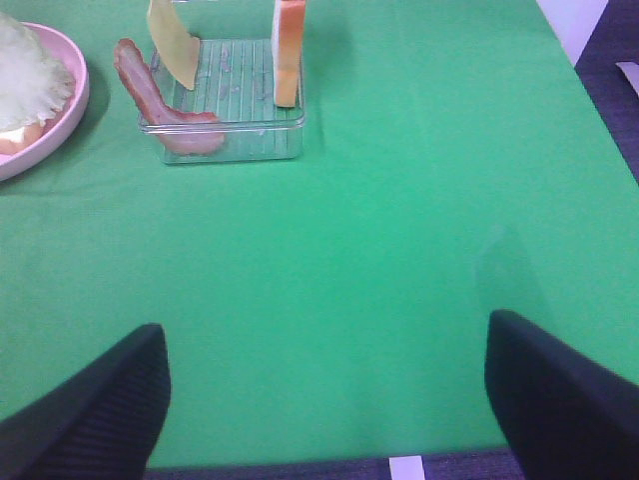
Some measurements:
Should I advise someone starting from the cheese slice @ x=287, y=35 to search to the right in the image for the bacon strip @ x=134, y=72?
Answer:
no
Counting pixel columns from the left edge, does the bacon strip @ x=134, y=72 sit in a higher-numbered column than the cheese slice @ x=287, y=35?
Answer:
no
